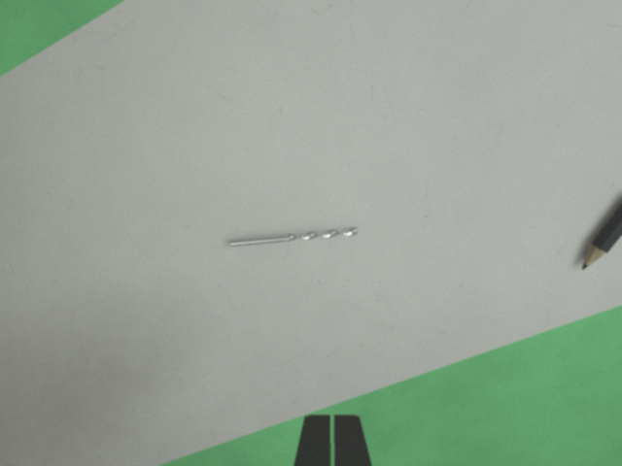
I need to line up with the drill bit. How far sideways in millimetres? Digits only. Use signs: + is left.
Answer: 17
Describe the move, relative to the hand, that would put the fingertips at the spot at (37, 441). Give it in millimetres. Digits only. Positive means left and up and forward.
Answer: 159, -128, 110
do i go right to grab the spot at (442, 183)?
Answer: Yes
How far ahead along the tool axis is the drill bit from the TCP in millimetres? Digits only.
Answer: 104
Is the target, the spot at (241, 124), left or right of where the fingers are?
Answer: left
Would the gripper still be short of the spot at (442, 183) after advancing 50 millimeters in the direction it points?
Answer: Yes
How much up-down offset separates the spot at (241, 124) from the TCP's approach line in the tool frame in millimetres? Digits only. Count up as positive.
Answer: 49
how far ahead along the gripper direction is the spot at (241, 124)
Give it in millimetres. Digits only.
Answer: 106
